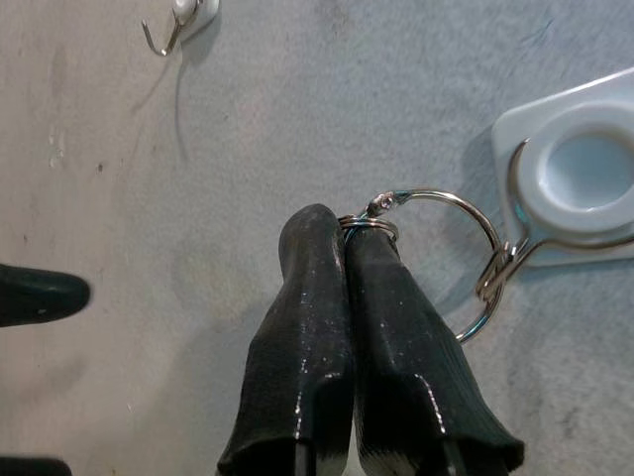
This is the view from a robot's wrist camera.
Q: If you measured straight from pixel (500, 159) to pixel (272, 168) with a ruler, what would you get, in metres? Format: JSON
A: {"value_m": 0.094}
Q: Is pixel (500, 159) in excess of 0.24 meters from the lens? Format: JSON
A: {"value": false}
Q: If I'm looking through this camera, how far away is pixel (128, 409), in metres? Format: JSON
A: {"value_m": 0.275}
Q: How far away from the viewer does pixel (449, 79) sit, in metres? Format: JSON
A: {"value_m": 0.116}
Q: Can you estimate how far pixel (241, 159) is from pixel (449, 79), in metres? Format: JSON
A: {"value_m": 0.103}
